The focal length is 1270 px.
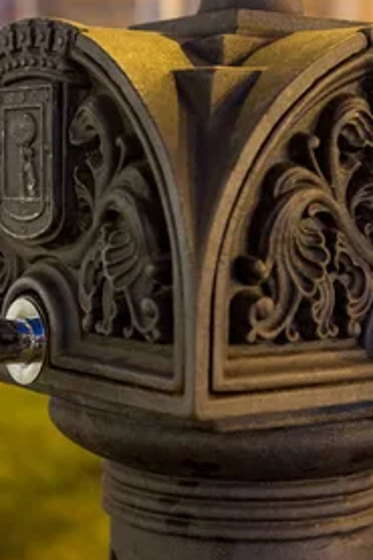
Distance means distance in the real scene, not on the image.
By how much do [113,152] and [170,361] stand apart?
0.32 meters

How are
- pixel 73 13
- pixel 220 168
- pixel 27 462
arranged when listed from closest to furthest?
pixel 220 168
pixel 27 462
pixel 73 13

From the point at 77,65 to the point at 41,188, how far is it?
183 mm

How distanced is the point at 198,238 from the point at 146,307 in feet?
0.43

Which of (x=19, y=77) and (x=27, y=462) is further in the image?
(x=27, y=462)

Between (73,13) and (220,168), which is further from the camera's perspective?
(73,13)

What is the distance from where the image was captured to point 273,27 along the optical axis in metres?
1.90

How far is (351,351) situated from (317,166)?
0.84 feet

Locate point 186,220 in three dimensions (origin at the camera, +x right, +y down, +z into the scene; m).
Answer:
(0.00, -0.07, 1.56)

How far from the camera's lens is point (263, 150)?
159 centimetres

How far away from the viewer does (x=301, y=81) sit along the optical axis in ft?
5.26

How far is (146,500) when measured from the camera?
1915mm

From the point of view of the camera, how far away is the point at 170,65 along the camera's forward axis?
175 cm

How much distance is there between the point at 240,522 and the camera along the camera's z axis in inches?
72.8

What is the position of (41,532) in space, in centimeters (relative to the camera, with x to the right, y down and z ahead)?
(-55, 95, 486)

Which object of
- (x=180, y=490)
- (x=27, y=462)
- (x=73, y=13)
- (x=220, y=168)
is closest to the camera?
(x=220, y=168)

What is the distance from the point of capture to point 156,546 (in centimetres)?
192

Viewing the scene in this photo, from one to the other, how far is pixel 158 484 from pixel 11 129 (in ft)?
1.87

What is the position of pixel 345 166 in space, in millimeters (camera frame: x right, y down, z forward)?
(215, -154, 1697)

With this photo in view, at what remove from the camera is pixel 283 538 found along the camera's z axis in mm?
1862

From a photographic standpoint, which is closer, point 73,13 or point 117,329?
point 117,329

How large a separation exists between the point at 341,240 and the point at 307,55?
0.25 m

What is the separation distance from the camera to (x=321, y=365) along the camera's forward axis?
1671mm
